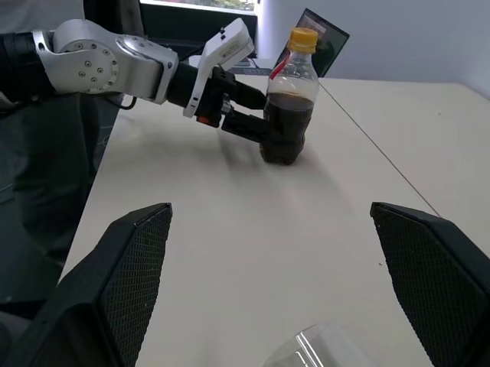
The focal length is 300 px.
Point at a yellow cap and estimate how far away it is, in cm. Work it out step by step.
Location: (303, 38)
Endpoints: (289, 37), (316, 42)
Apparent size = √((316 - 289)² + (42 - 37)²) = 27 px
Physical size ≈ 2.9 cm
Depth = focal length · physical size / apparent size = 300 · 2.9 / 27 = 32.2 cm
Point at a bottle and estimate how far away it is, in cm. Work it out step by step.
Location: (293, 87)
Endpoints: (280, 163), (303, 28)
Apparent size = √((303 - 280)² + (163 - 28)²) = 137 px
Physical size ≈ 15.4 cm
Depth = focal length · physical size / apparent size = 300 · 15.4 / 137 = 33.7 cm
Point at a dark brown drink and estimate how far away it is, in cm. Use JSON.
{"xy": [288, 111], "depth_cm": 34.2}
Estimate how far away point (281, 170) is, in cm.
37.6
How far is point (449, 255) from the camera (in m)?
0.067
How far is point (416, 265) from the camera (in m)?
0.078
